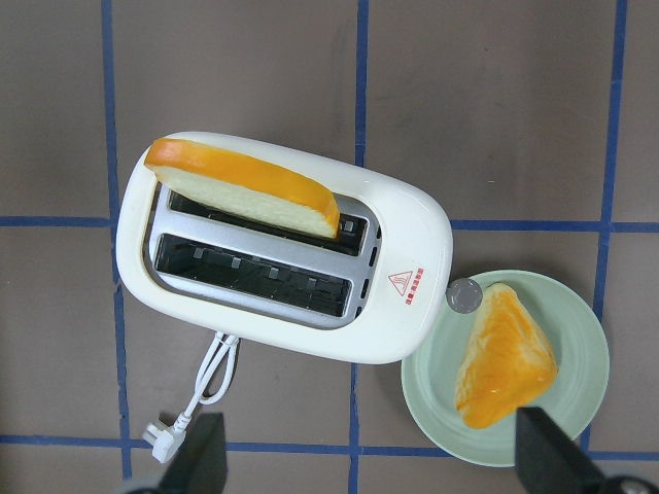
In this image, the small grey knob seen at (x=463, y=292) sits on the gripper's right.
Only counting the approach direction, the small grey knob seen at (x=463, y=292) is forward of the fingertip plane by 17 cm.
